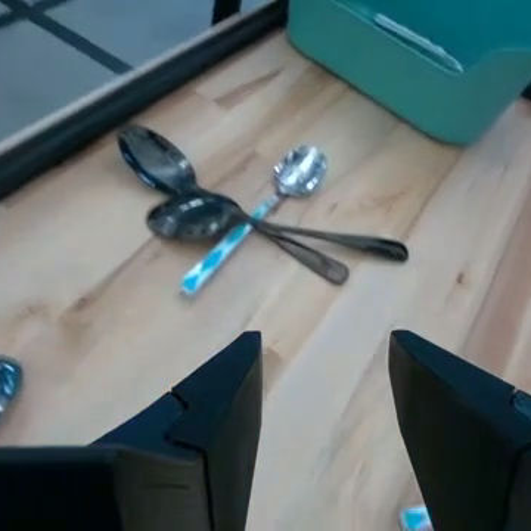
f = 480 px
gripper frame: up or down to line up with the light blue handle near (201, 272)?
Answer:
In the gripper frame, the vertical direction toward the light blue handle near (201, 272) is down.
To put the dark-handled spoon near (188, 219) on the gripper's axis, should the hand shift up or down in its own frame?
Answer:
In gripper coordinates, pointing straight at the dark-handled spoon near (188, 219) requires the gripper to move down.
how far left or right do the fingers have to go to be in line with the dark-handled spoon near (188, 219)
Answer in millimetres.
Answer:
I'd say 80 mm left.
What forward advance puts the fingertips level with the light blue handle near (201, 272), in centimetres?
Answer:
20.4 cm ahead.
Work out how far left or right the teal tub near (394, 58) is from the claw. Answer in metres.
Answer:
0.092 m right to line up with the teal tub near (394, 58).
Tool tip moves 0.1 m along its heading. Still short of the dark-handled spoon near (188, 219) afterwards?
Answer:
Yep
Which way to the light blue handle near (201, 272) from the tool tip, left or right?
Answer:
Left, as far as I can tell.
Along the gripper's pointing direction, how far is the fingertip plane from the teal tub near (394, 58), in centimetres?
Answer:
38.7 cm.
